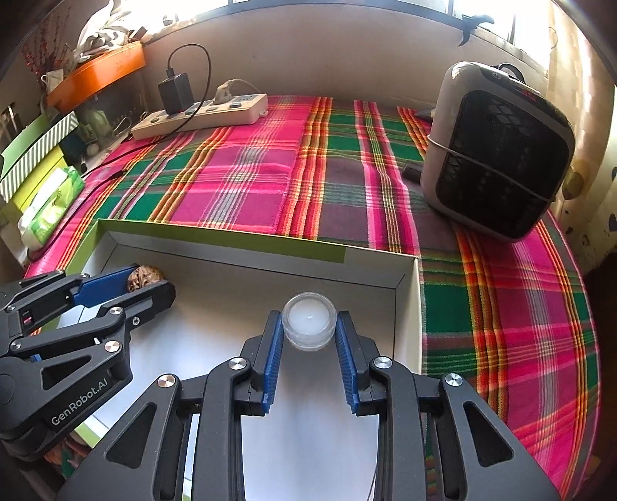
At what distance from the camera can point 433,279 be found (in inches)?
5.69

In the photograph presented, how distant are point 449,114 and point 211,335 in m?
0.207

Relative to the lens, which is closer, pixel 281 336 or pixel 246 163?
pixel 281 336

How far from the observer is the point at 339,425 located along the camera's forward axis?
0.320ft

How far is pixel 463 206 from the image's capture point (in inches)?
6.00

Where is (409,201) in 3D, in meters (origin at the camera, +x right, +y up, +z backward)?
(0.088, 0.049, -0.187)

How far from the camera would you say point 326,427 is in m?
0.097

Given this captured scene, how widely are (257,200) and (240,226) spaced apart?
0.101 ft

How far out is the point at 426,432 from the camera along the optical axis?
0.091 m

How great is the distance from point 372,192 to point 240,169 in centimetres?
13.0

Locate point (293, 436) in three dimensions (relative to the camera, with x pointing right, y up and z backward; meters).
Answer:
(-0.007, -0.090, -0.095)

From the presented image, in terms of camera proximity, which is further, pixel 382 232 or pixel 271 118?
pixel 271 118

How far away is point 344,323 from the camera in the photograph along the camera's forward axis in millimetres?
106

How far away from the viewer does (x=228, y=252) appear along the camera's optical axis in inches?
5.51

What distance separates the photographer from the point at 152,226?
0.135m

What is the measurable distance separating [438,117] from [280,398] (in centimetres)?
20.5

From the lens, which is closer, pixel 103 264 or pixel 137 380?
pixel 137 380

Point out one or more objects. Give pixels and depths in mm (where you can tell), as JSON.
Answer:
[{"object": "small clear round jar", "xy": [308, 320]}, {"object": "grey heater", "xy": [497, 153], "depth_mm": 108}]
